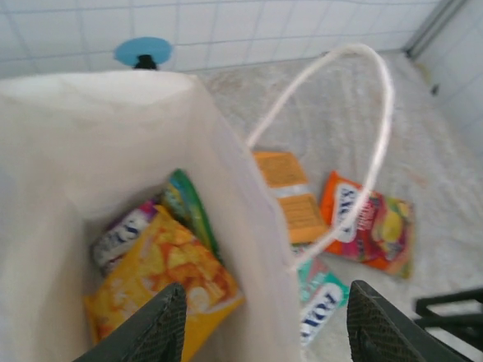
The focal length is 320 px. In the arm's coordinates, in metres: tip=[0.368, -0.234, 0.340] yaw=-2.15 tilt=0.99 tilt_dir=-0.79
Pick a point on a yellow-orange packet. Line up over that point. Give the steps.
Yellow-orange packet: at (167, 255)
Spot straight below the gripper: (195, 333)
Error right in the picture ≈ -0.029 m
Error up in the picture ≈ 0.062 m
Picture right, in the arm's axes = (cos(yaw), sin(yaw)) = (cos(-2.15), sin(-2.15)) = (-0.547, -0.837)
Picture up, in the arm's axes = (-sin(yaw), cos(yaw)) = (0.837, -0.547)
Move = error right × picture right + error up × picture up = -0.029 × (-0.547, -0.837) + 0.062 × (0.837, -0.547) = (0.068, -0.010) m
Goal = tip + move = (0.368, -0.234) + (0.068, -0.010) = (0.436, -0.244) m
Length of the move = √(0.068² + (-0.010)²) = 0.069 m
Lined up before moving (within 0.02 m)? 0.069 ≥ 0.02, so no
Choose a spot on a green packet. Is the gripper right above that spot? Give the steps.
Green packet: at (179, 198)
Spot straight below the gripper: (195, 333)
Error right in the picture ≈ -0.024 m
Error up in the picture ≈ 0.126 m
Picture right, in the arm's axes = (cos(yaw), sin(yaw)) = (cos(-2.15), sin(-2.15)) = (-0.547, -0.837)
Picture up, in the arm's axes = (-sin(yaw), cos(yaw)) = (0.837, -0.547)
Move = error right × picture right + error up × picture up = -0.024 × (-0.547, -0.837) + 0.126 × (0.837, -0.547) = (0.119, -0.049) m
Goal = tip + move = (0.368, -0.234) + (0.119, -0.049) = (0.487, -0.283) m
Length of the move = √(0.119² + (-0.049)²) = 0.129 m
Lined up (within 0.02 m)? 0.129 ≥ 0.02, so no
